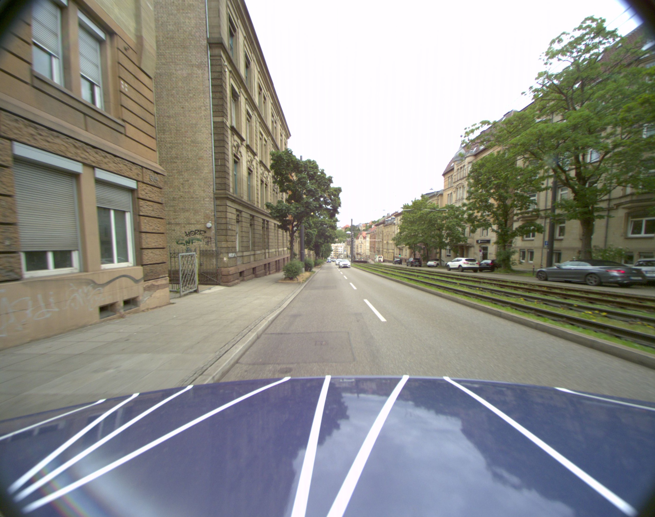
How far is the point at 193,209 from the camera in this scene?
11.7 metres

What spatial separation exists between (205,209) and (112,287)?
714 centimetres

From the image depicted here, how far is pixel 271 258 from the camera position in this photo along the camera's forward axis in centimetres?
2051

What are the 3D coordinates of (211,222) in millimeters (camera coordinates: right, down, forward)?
(-5977, -1979, 11722)

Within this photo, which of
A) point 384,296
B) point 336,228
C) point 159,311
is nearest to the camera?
point 159,311

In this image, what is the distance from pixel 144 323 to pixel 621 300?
46.9ft

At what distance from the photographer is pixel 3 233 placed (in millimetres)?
3590

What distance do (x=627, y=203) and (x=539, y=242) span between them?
8649 mm

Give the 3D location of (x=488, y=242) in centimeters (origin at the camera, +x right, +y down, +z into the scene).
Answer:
(2333, -269, 3362)

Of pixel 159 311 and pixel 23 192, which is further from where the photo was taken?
pixel 159 311

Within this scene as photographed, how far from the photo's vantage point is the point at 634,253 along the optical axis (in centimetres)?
1748

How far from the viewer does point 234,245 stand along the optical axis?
12739 mm

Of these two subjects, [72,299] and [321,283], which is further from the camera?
[321,283]

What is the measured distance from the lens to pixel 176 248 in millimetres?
11818

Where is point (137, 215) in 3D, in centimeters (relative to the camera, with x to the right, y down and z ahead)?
(-510, -122, 611)

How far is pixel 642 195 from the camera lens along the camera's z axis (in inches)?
657

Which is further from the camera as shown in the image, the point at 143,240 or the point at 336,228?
the point at 336,228

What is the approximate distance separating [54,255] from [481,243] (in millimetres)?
42227

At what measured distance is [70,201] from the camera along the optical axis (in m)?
4.67

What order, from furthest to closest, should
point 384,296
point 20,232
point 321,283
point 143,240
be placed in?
point 321,283
point 384,296
point 143,240
point 20,232

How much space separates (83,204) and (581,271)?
67.4ft

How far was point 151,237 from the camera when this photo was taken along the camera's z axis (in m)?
6.57

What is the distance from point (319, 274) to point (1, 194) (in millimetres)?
21616
